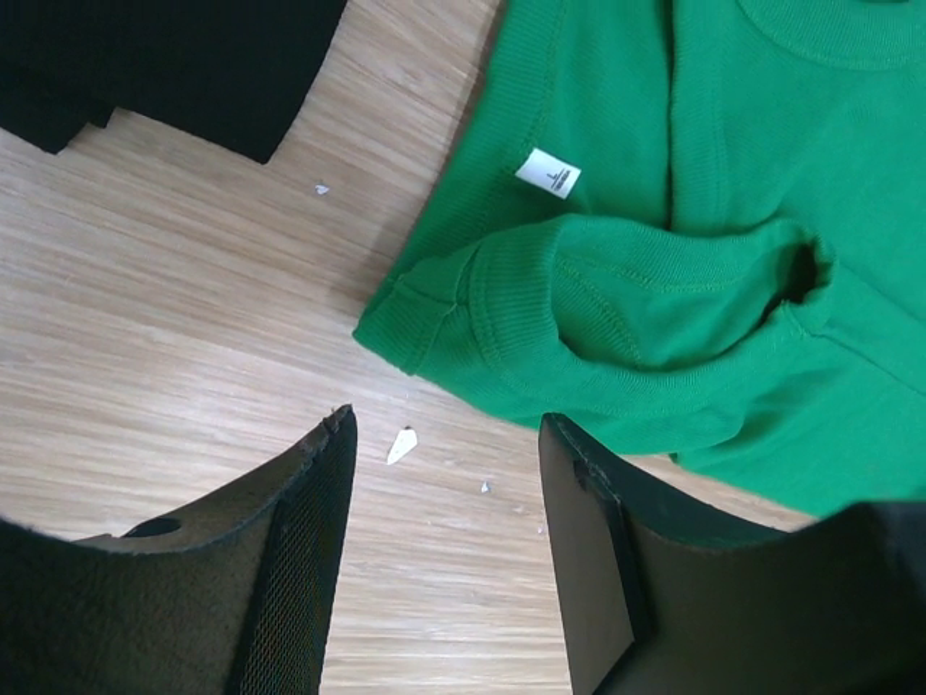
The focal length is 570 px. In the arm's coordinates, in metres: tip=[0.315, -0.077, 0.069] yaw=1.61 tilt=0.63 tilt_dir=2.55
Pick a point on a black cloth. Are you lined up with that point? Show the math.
Black cloth: at (220, 71)
Where the gripper would land, going straight down: (410, 373)
Error right in the image ~ -0.043 m
Error up in the image ~ 0.085 m
Image right, in the arm's axes = (cos(yaw), sin(yaw)) = (cos(1.61), sin(1.61)) = (-0.039, 0.999)
Image up, in the arm's axes = (-sin(yaw), cos(yaw)) = (-0.999, -0.039)
Move = error right * image right + error up * image up = -0.043 * (-0.039, 0.999) + 0.085 * (-0.999, -0.039) = (-0.083, -0.046) m
New position = tip + move = (0.315, -0.077) + (-0.083, -0.046) = (0.232, -0.123) m
Length of the move = sqrt((-0.083)**2 + (-0.046)**2) = 0.095 m
Lined up (within 0.02 m)? 0.095 >= 0.02, so no
